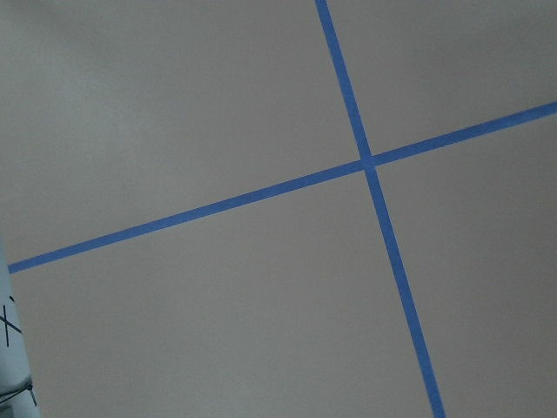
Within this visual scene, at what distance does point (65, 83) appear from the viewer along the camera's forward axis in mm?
421

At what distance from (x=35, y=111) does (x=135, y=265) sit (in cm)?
19.8

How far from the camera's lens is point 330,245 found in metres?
0.368

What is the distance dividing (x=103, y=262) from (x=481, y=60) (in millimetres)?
401

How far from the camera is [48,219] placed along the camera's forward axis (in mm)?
422

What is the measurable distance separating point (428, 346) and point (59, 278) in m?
0.366

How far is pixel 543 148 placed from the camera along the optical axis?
1.107 feet

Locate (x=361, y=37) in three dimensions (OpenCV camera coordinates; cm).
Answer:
(7.5, -15.7, 36.6)

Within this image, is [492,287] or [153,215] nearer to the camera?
[492,287]

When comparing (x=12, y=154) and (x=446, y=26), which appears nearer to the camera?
(x=446, y=26)

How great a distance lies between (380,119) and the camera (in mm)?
362

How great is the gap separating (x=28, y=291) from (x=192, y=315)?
0.184m

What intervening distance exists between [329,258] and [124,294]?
0.680 ft

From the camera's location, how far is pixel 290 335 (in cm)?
37.4

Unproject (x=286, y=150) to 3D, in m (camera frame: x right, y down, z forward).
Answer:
(0.007, -0.057, 0.377)

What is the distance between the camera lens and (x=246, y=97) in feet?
1.263

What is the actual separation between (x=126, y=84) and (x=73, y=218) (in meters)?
0.147

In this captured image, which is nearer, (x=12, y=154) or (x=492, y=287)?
(x=492, y=287)

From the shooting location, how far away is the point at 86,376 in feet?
1.350

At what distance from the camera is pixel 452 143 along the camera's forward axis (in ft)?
1.150

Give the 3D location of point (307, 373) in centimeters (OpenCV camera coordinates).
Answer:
(2.6, 14.8, 37.1)
